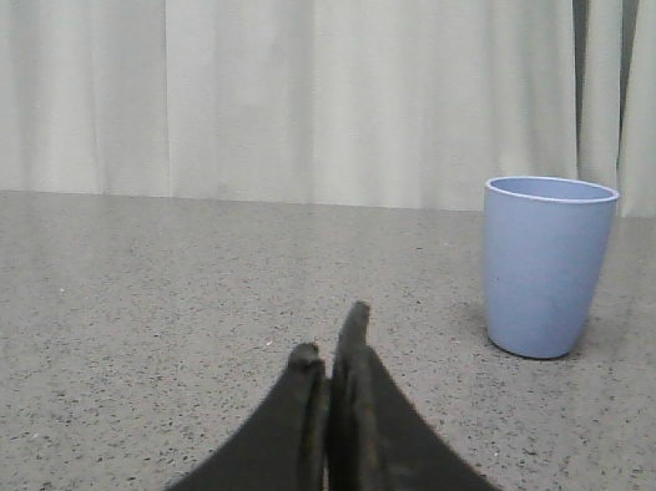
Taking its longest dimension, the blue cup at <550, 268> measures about 12 cm.
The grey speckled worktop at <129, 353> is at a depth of 38 cm.
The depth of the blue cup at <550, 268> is 36 cm.
